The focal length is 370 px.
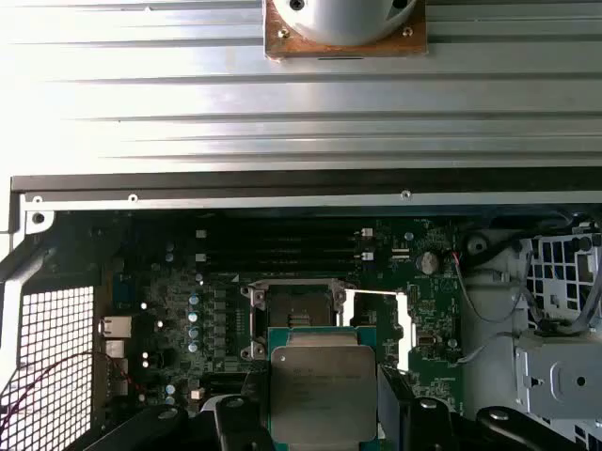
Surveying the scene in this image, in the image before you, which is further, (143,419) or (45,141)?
(45,141)

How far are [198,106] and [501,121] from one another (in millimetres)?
298

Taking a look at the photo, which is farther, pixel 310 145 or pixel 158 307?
pixel 310 145

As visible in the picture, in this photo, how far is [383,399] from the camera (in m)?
0.141

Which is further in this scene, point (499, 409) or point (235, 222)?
point (235, 222)

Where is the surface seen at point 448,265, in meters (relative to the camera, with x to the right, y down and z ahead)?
(0.131, 0.032, 0.331)

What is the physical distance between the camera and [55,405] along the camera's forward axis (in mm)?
243

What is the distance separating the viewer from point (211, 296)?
0.331 metres

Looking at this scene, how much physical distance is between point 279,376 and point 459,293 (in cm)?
23.1

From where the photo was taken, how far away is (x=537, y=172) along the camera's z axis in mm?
185

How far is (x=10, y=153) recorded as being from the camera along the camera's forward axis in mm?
364

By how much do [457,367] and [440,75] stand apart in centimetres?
27.7

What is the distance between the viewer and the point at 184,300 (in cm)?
33.2

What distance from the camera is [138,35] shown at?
0.373 metres

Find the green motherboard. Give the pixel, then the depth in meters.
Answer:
(174,311), 0.331 meters

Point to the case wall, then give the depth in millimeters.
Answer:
(283, 199), 186 millimeters

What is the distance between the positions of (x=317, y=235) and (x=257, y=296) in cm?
7.5

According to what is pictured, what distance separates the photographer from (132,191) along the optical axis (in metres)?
0.189

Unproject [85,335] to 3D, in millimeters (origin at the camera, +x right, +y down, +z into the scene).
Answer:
(-167, 82, 284)
